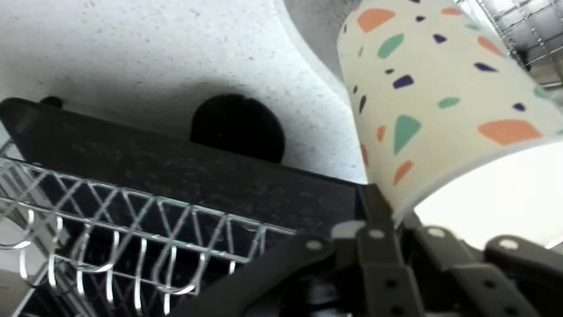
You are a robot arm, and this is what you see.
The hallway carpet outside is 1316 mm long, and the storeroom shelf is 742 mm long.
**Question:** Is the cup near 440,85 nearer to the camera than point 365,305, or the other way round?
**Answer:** Point 365,305.

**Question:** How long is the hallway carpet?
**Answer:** The hallway carpet is 1316 mm long.

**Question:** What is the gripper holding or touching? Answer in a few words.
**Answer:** A patterned cup

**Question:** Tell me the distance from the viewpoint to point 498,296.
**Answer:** 9.0cm.

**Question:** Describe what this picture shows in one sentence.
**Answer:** A gripper holds a tilted cream cup with colorful flecks above a speckled pale countertop, next to a metal wire rack and a long dark bar.

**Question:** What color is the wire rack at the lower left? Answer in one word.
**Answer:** Silver

